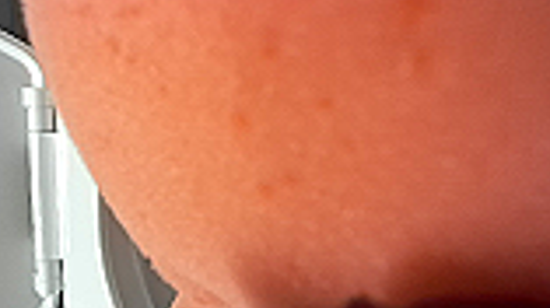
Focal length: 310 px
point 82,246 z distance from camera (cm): 28.1
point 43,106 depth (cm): 27.8
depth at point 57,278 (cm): 30.1
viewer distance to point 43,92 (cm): 27.7
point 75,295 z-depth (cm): 29.5
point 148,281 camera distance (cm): 29.0
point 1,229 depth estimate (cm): 28.1
